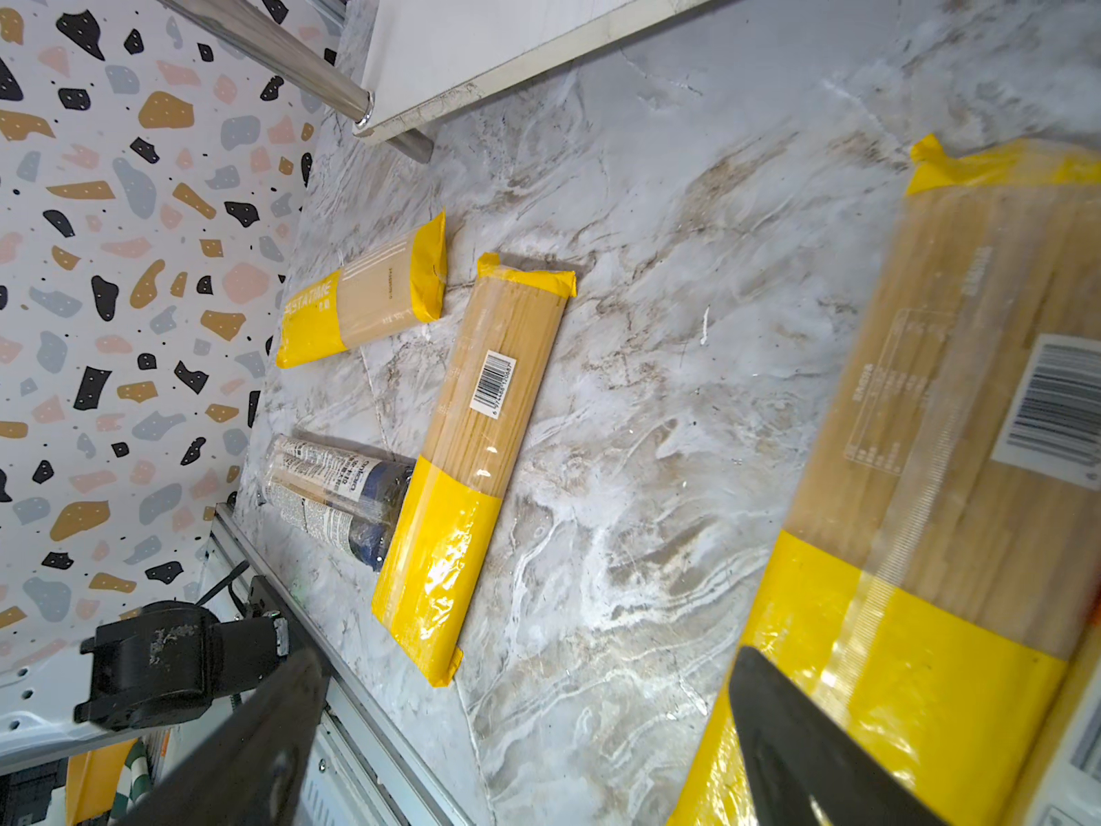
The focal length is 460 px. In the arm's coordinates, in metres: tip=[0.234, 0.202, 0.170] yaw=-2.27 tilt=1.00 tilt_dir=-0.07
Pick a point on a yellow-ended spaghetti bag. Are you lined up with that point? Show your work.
Yellow-ended spaghetti bag: pixel (381, 297)
Where the gripper would land, going straight down: (744, 609)
Offset right in the picture: about -0.274 m
Offset up in the picture: about 0.228 m
Picture right, in the arm's axes = (cos(yaw), sin(yaw)) = (cos(-2.27), sin(-2.27)) = (-0.644, -0.765)
Picture up, in the arm's axes = (-sin(yaw), cos(yaw)) = (0.765, -0.644)
Move = offset right * picture right + offset up * picture up = -0.274 * (-0.644, -0.765) + 0.228 * (0.765, -0.644) = (0.351, 0.063) m
Goal = tip + move = (0.234, 0.202) + (0.351, 0.063) = (0.585, 0.265) m
Distance to move = sqrt(0.351^2 + 0.063^2) = 0.357 m
Lined up (within 0.02 m)? 0.357 >= 0.02, so no
